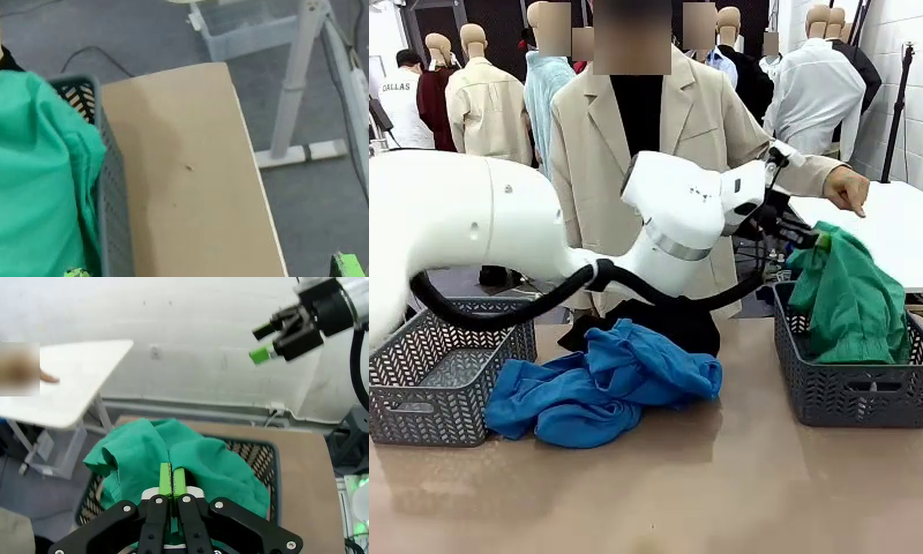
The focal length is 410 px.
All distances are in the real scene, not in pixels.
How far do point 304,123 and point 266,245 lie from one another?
1175 mm

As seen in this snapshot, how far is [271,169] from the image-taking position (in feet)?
4.718

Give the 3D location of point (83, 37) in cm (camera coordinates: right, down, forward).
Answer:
(-46.1, -45.9, 183.0)

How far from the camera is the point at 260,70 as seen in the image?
5.407 ft

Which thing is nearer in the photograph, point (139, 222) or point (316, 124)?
point (139, 222)

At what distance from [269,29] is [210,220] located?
129.2cm

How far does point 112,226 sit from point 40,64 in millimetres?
1612

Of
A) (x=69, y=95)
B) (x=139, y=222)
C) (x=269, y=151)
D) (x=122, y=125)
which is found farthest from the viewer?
(x=269, y=151)

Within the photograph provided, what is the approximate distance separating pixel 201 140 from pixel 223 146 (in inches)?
1.07

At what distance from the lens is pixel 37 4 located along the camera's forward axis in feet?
6.510

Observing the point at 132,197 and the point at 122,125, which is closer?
the point at 132,197

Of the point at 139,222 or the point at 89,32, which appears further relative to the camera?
the point at 89,32

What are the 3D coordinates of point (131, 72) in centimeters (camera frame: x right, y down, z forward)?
(-22.0, -27.3, 169.9)

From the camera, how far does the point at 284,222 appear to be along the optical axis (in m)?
1.341

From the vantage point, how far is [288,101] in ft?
3.574

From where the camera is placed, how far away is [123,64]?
1.727m

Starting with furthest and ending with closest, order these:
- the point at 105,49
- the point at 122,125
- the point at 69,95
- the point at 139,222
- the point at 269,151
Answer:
the point at 105,49, the point at 269,151, the point at 122,125, the point at 139,222, the point at 69,95

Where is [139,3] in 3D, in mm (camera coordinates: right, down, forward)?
(-219, -638, 1906)

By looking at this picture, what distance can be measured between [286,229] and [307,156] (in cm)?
27.5

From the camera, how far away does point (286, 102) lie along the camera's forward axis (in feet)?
3.605

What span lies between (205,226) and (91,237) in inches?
5.73

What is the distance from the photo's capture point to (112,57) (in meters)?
1.754

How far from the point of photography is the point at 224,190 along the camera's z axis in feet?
1.442
